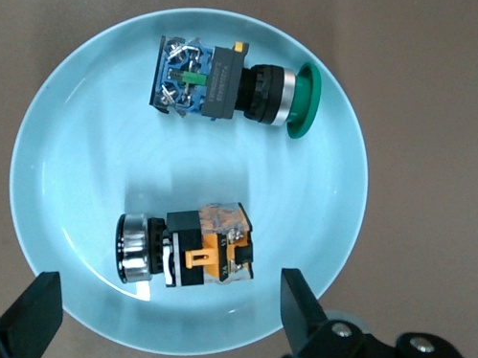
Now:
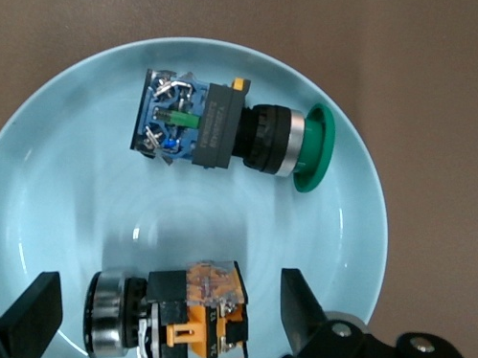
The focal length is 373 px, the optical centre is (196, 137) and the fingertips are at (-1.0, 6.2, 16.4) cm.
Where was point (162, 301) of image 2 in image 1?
[181, 231]
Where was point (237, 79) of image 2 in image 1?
[237, 43]
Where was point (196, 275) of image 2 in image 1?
[207, 213]
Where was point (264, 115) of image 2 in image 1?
[262, 73]
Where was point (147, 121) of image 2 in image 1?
[163, 80]
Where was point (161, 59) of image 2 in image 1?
[170, 28]
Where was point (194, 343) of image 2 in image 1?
[209, 265]
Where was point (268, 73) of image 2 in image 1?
[263, 37]
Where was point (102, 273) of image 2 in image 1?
[127, 215]
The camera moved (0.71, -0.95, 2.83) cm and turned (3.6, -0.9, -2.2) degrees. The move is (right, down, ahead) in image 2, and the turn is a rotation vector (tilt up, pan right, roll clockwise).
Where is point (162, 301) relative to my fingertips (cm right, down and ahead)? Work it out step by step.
Same point in image 1: (181, 231)
Lens distortion: small
With the camera's turn undone = (181, 231) rotated by (-3.6, 0.9, 2.2) degrees = (183, 256)
Shift in y = 256 - 301 = -45 px
Pixels from centre = 256 - 137 = 119 px
Depth = (focal length · move down - pixels from centre · move ahead) / shift = (373 · (-0.95) - 119 · 2.83) / (-45) = (-354.35 - 336.77) / (-45) = -691.12 / (-45) = 15.4 cm
Right of the camera = (x - centre x) · depth / focal length = (162 - 196) · 15.4 / 373 = -1.4 cm
Down from the camera = (y - centre y) · depth / focal length = (301 - 137) · 15.4 / 373 = 6.8 cm
From the fingertips = (right, down, depth) - fingertips = (-1.4, 6.8, 15.4) - (-1.0, 6.2, 16.4) = (-0.4, 0.6, -1.0) cm
Is that point where the fingertips would close? yes
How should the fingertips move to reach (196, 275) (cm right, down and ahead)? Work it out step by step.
Same point in image 1: (207, 213)
Lens distortion: small
With the camera's turn undone = (207, 213) rotated by (-3.6, 0.9, 2.2) degrees = (210, 238)
Shift in y = 238 - 275 = -37 px
Pixels from centre = 238 - 137 = 101 px
Depth = (focal length · move down - pixels from centre · move ahead) / shift = (373 · (-0.95) - 101 · 2.83) / (-37) = (-354.35 - 285.83) / (-37) = -640.18 / (-37) = 17.3 cm
Right of the camera = (x - centre x) · depth / focal length = (196 - 196) · 17.3 / 373 = 0.0 cm
Down from the camera = (y - centre y) · depth / focal length = (275 - 137) · 17.3 / 373 = 6.4 cm
From the fingertips = (right, down, depth) - fingertips = (0.0, 6.4, 17.3) - (-1.0, 6.2, 16.4) = (1.0, 0.2, 0.9) cm
Is that point where the fingertips would close? maybe
